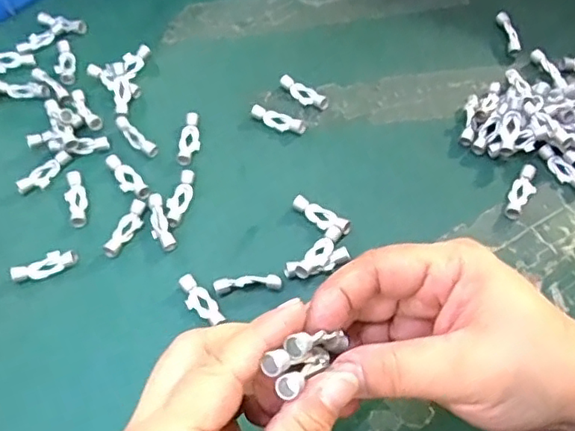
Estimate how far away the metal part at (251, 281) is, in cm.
32.5
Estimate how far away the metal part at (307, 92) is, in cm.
40.0
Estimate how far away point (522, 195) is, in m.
0.35
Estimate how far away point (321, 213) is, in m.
0.34
